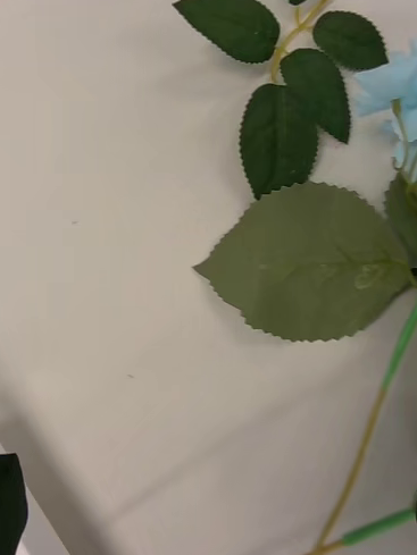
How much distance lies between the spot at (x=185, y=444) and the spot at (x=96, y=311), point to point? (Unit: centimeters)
9.0 centimeters or so.
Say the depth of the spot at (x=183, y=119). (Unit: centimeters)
Roughly 25.5 centimeters from the viewpoint.
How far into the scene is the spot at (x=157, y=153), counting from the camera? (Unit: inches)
Maybe 10.1 inches.
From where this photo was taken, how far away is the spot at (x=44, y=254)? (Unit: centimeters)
Its depth is about 26.2 centimeters.
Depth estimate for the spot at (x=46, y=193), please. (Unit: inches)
10.3 inches, roughly.
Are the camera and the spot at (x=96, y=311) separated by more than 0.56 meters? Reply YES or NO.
NO
